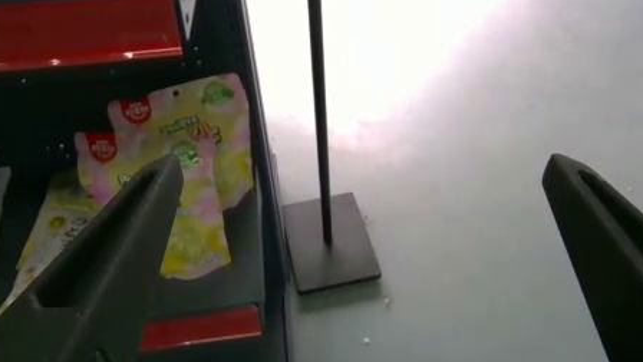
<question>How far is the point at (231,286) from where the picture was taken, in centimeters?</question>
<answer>63.1</answer>
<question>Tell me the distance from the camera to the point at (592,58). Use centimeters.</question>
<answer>186.0</answer>
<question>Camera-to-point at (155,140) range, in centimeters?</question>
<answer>55.5</answer>
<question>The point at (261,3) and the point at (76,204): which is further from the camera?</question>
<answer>point at (261,3)</answer>
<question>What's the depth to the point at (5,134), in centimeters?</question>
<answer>73.2</answer>
